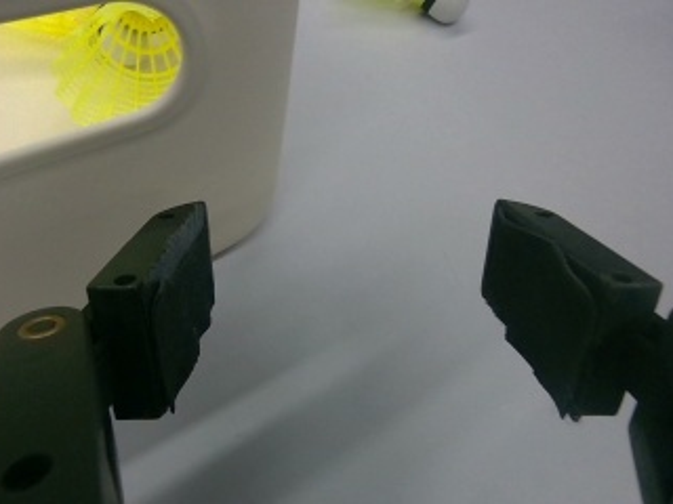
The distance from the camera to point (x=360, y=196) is 20.9 centimetres.
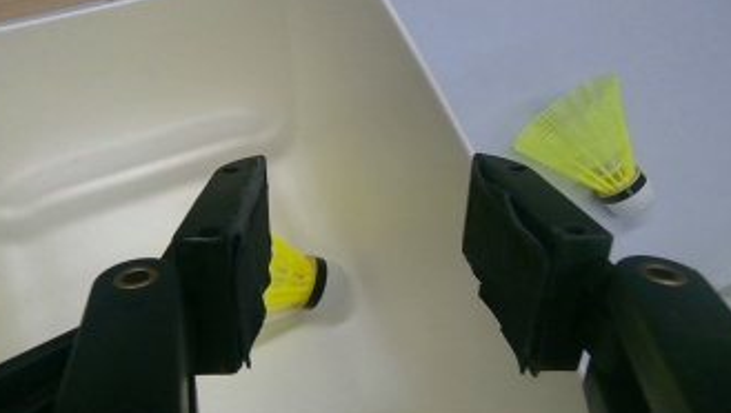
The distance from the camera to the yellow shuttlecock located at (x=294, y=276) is 22.2 centimetres.
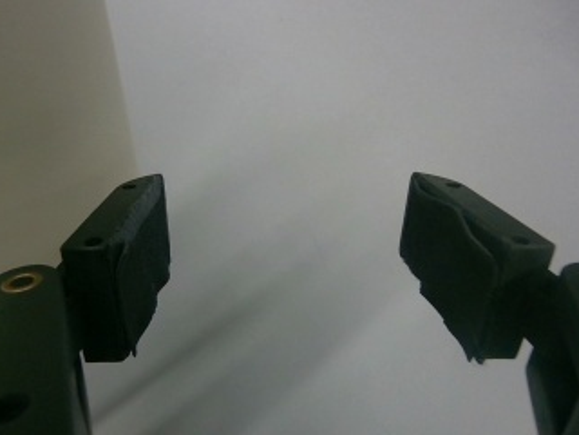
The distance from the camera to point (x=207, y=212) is 17.0 centimetres.
